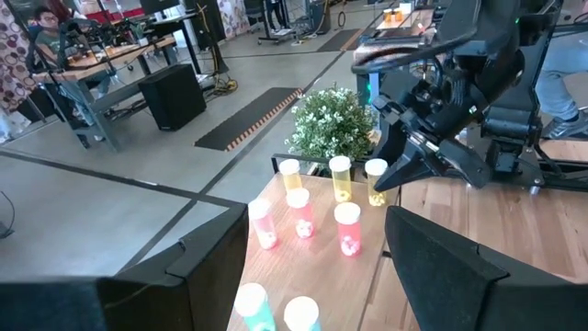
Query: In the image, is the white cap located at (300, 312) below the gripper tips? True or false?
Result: True.
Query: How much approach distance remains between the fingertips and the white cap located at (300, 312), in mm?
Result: Looking down the gripper's axis, the fingertips are behind the white cap located at (300, 312) by 82 mm.
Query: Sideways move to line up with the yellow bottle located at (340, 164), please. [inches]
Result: Lining my fingers up with the yellow bottle located at (340, 164) takes a sideways move of 1.9 in right.
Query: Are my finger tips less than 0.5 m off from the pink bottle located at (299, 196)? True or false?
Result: true
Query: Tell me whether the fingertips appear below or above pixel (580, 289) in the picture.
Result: In the picture, the fingertips are above pixel (580, 289).
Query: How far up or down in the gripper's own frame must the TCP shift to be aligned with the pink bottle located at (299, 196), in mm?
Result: The up/down offset of the pink bottle located at (299, 196) from the tool axis, in the gripper's own frame, is 95 mm down.
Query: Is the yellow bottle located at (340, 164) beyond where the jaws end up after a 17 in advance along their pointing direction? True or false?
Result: false
